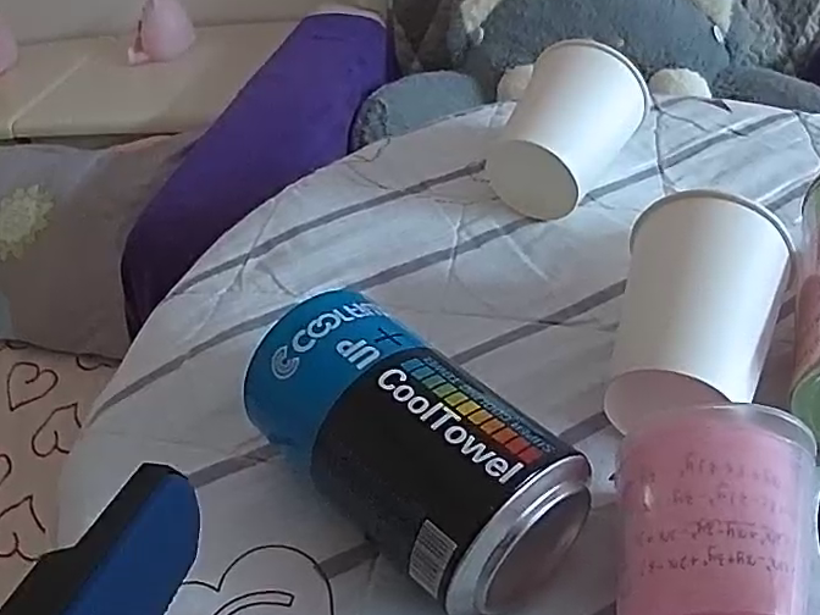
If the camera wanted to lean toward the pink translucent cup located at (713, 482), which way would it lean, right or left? right
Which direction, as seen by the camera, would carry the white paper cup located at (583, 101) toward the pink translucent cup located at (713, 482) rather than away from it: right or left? right
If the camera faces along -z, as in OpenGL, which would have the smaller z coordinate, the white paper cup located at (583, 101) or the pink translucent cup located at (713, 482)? the white paper cup
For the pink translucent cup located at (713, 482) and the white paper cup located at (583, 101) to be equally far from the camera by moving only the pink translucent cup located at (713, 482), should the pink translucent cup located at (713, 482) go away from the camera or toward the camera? away from the camera
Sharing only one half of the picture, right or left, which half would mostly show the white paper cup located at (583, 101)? right
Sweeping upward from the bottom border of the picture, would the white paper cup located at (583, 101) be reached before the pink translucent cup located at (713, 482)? no
